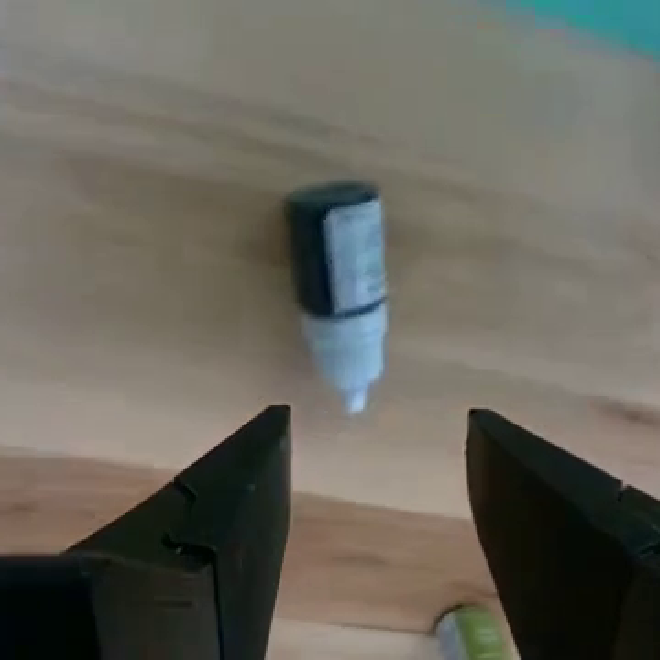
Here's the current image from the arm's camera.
Which way should the end effector shift to line up with the small white-capped bottle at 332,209, left or right?
Left
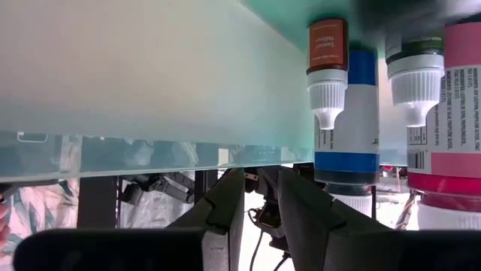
Which way should the end effector shift to line up with the white cap at 416,71, left or right?
Right
